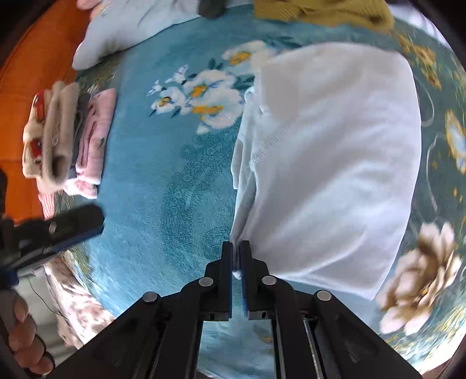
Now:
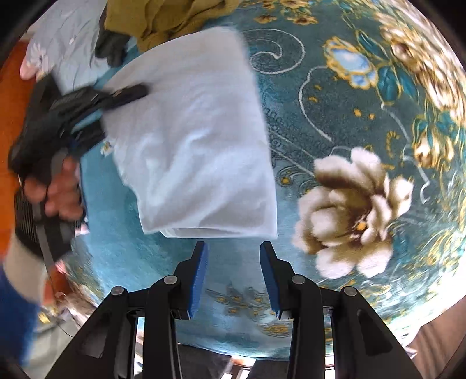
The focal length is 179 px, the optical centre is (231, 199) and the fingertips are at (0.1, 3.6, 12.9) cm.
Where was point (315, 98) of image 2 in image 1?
[436, 165]
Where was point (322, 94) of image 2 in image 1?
[440, 163]
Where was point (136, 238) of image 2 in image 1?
[172, 238]
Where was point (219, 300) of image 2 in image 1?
[266, 339]
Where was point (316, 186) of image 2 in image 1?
[415, 249]
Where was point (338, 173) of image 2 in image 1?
[431, 242]
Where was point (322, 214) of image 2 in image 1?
[409, 275]
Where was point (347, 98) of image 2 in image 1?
[452, 176]
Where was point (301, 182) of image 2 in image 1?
[408, 241]
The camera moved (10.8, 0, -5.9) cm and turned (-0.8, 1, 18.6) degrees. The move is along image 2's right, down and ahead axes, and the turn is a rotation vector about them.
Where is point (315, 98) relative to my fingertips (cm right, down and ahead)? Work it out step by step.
Match in image 1: (436, 165)
Lens distortion: too large to triangulate
Estimated depth ≈ 14.9 cm
Right of the camera ≈ 8.7 cm
Down from the camera ≈ -10.5 cm
From the fingertips = (right, down, depth) - fingertips = (8.7, -10.5, 14.9) - (0.1, 3.6, 12.9) = (8.6, -14.1, 2.0) cm
Between the fingers? no
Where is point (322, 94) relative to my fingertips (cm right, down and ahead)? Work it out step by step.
Match in image 1: (440, 163)
Lens distortion: too large to triangulate
Estimated depth ≈ 14.6 cm
Right of the camera ≈ 9.6 cm
Down from the camera ≈ -11.1 cm
From the fingertips = (right, down, depth) - fingertips = (9.6, -11.1, 14.6) - (0.1, 3.6, 12.9) = (9.5, -14.7, 1.7) cm
Between the fingers? no
